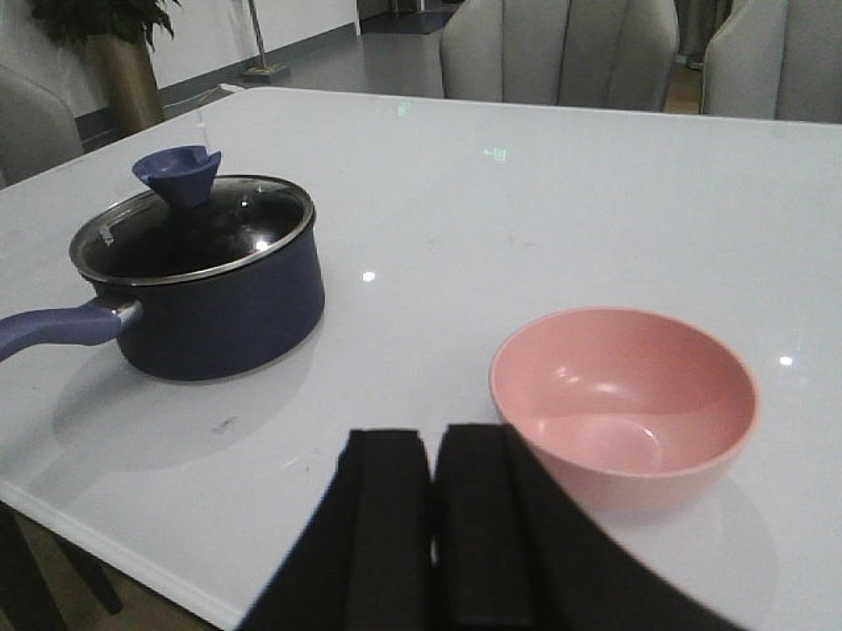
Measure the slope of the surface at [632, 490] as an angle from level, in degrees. 72
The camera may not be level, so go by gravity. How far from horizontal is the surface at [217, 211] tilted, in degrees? 13
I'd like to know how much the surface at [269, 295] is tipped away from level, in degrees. 80
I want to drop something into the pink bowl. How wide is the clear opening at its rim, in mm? 127
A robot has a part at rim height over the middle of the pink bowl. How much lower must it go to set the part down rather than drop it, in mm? 54
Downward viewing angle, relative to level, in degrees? 34
